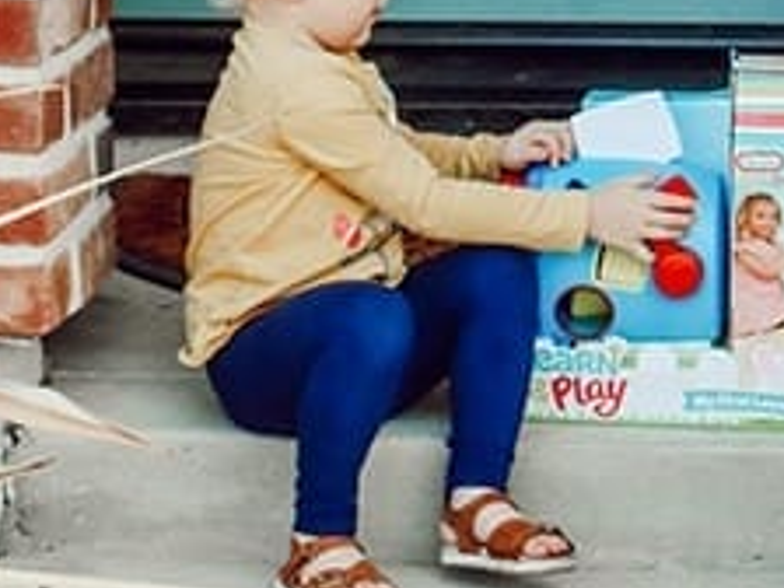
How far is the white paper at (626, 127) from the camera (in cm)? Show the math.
Endpoints: (571, 128), (678, 129)
True span ≈ 11.4 cm
Span in pixels = sqrt((678 - 571)^2 + (129 - 128)^2) = 107 px
Focal length ≈ 2870 px
Distance from the camera = focal length * true span / span in pixels = 2870 * 11.4 / 107 = 305.8 cm
